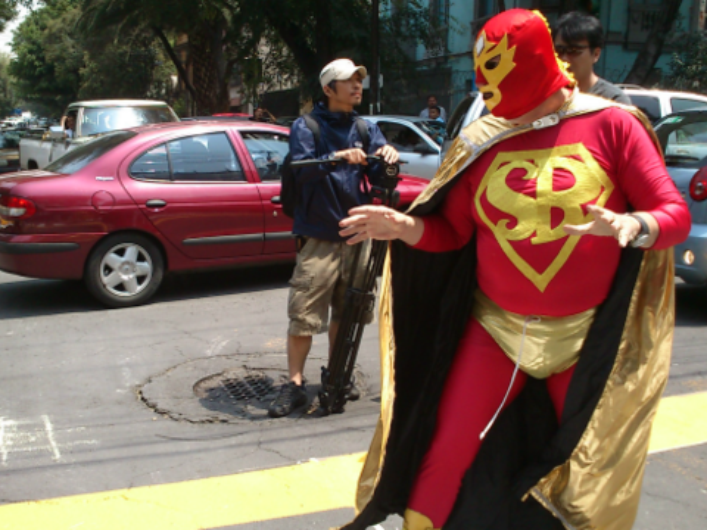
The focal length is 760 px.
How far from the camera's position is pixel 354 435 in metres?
3.97

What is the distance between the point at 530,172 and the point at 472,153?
204mm

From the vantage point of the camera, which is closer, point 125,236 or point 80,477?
point 80,477

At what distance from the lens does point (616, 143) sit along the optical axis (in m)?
2.15

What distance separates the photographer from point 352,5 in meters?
19.0

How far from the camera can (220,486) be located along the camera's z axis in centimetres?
341

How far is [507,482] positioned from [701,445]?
1999 millimetres

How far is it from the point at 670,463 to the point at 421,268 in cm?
199

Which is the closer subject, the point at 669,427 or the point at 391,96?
the point at 669,427

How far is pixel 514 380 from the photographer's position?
2.31 metres

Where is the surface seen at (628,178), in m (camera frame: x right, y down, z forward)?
(0.76, -0.24, 2.13)

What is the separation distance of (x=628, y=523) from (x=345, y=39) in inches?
701

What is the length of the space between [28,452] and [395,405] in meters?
2.19

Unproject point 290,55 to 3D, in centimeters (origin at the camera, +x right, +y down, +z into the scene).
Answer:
(-184, -614, 2224)

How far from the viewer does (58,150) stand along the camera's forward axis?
11.8 meters

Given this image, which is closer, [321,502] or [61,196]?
[321,502]

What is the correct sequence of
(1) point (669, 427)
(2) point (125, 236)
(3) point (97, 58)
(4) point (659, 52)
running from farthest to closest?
(3) point (97, 58) → (4) point (659, 52) → (2) point (125, 236) → (1) point (669, 427)

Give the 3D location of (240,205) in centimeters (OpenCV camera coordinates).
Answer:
(-99, -52, 666)

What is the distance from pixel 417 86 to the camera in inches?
918

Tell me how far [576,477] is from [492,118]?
1.09 metres

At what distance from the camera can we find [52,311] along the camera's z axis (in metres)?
6.33

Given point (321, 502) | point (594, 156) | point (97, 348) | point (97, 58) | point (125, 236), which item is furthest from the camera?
point (97, 58)

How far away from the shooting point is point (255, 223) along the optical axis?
6.74 m
